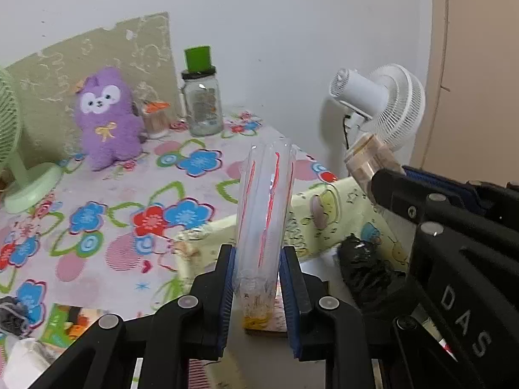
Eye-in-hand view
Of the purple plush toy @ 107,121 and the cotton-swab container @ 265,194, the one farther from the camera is the purple plush toy.
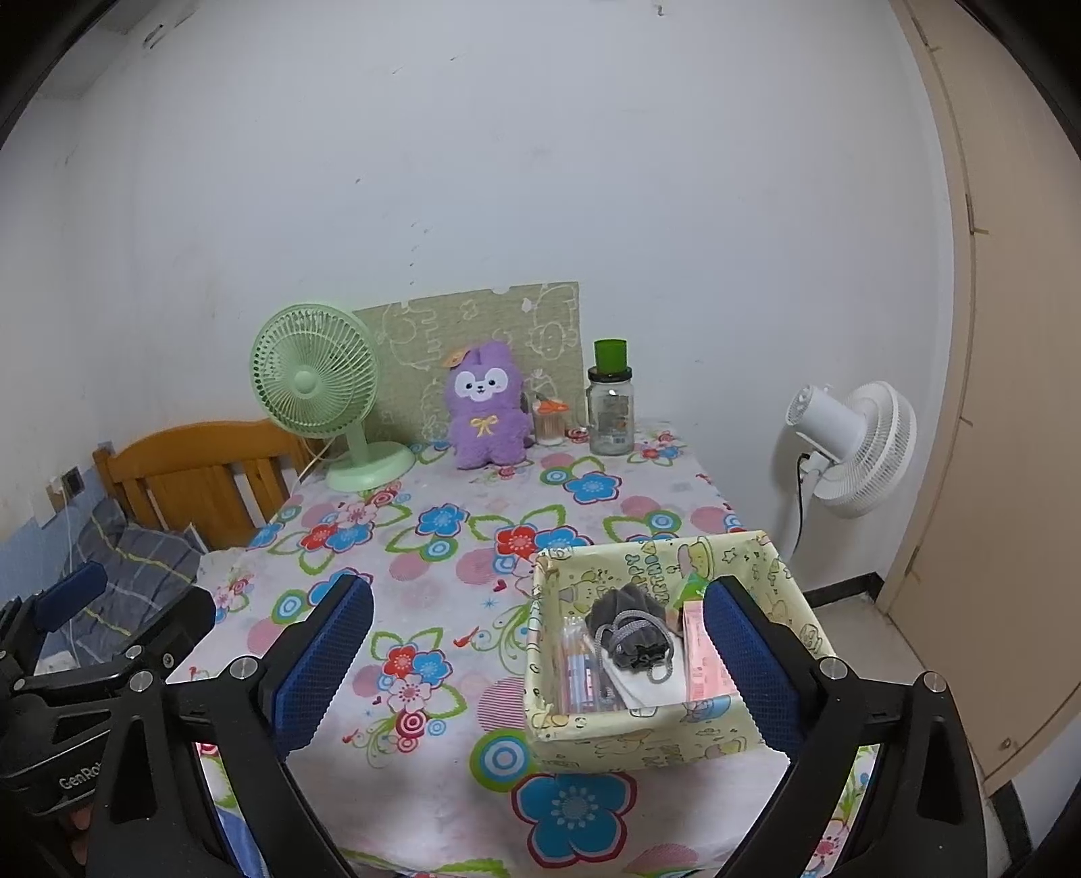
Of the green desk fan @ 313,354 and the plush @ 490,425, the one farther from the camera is the plush.
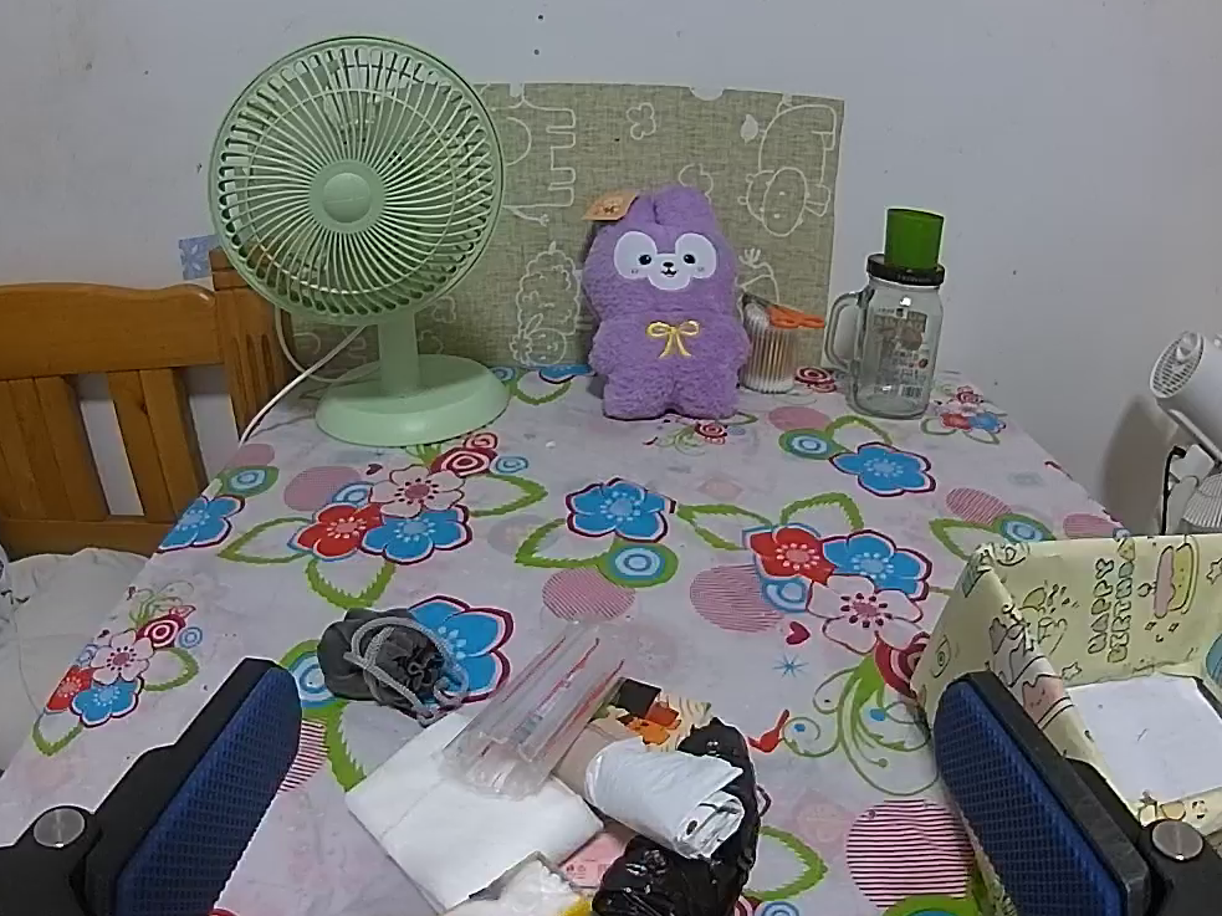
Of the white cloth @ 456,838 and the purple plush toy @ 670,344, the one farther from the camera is the purple plush toy.
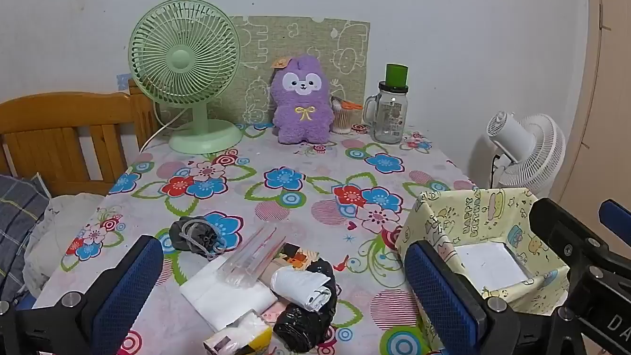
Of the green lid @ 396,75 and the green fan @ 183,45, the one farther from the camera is the green lid.
